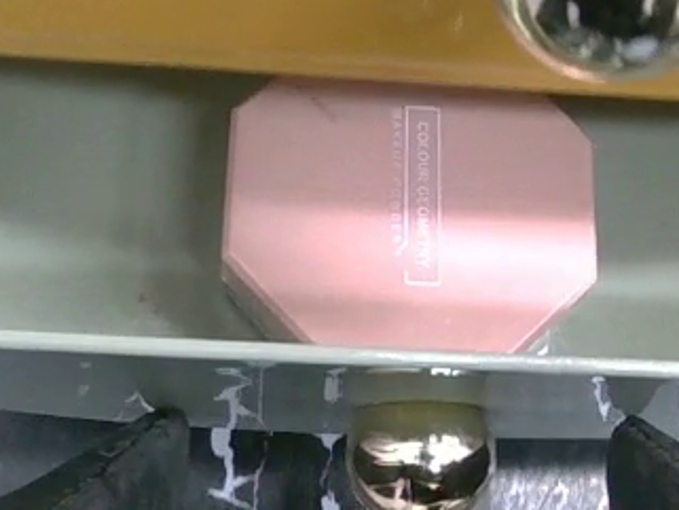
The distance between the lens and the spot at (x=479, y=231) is 13.3 cm.
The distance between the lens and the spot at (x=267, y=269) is 13.0 cm.
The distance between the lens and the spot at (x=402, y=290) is 13.0 cm.
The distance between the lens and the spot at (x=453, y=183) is 13.4 cm.
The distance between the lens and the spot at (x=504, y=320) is 13.0 cm.
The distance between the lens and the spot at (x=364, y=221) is 13.2 cm.
